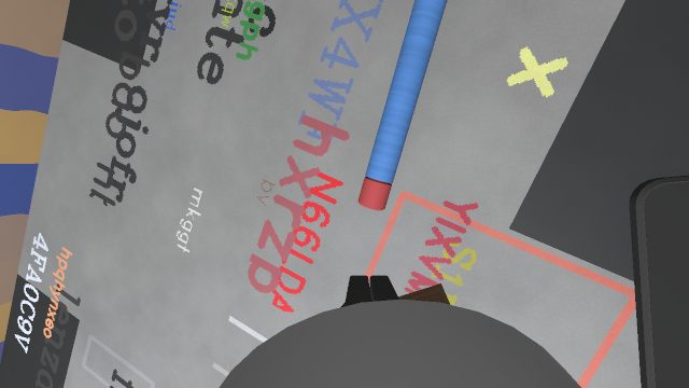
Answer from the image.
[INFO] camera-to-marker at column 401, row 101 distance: 14.5 cm
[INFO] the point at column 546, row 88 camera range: 13.9 cm
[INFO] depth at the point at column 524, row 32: 14.0 cm
